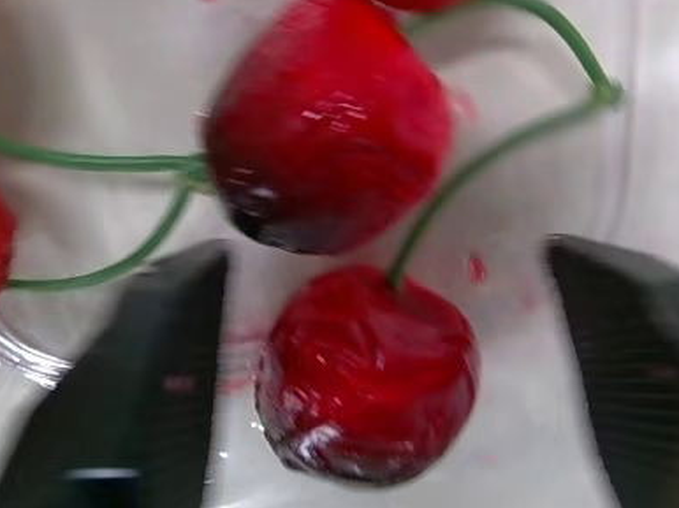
Teleop here, how wide is the cherry @ (366, 385) so I can set the jaws? Write numbers in words.
three centimetres
